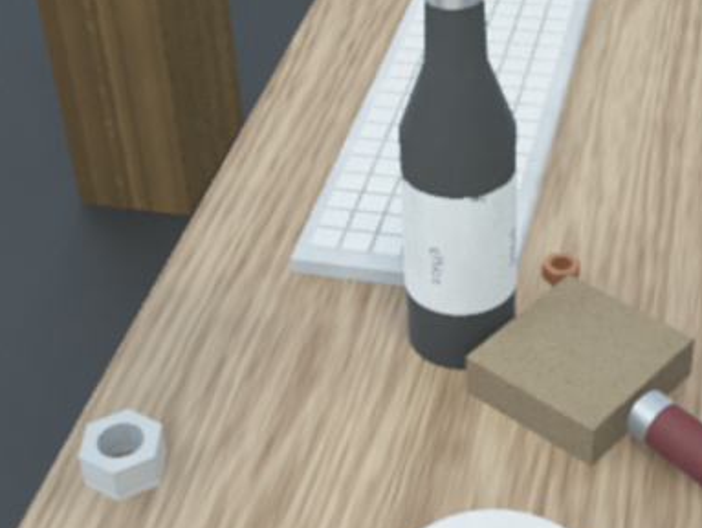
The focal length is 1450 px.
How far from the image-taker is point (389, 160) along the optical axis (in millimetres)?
920

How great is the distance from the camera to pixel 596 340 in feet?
2.508

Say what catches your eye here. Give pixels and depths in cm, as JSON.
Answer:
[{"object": "box", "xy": [578, 367], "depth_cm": 74.9}, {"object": "bottle", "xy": [457, 171], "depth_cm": 70.9}]

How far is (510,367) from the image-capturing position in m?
0.752

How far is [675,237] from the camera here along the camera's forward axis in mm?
869

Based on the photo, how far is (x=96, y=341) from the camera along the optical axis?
1.883 meters

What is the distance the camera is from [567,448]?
73.8cm

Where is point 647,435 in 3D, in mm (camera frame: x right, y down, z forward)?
(146, 84, 726)

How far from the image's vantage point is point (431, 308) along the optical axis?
2.531 feet

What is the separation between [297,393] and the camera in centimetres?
78.6
